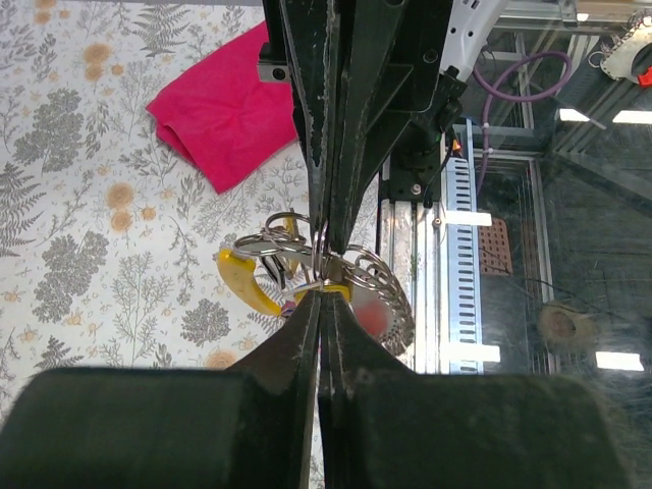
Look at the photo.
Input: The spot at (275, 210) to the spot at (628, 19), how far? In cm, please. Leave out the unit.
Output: 66.6
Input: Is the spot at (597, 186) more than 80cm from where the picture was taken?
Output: No.
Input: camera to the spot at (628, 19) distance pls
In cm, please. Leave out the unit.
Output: 65.2
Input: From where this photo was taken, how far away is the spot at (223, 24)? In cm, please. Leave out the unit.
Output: 66.7
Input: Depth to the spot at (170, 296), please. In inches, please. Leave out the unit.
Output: 20.0
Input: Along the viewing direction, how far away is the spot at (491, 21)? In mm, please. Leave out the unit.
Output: 413
